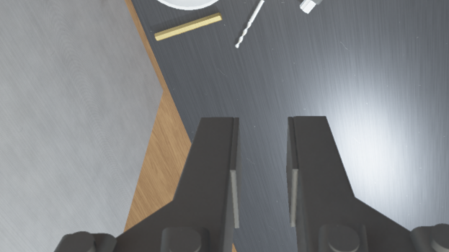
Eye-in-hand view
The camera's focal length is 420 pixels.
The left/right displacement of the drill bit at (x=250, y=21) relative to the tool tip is 1.4 centimeters left.
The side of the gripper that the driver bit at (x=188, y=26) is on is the left.
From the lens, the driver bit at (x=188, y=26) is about 47.8 centimeters away.
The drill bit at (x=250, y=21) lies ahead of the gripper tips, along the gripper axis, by 37.7 centimeters.
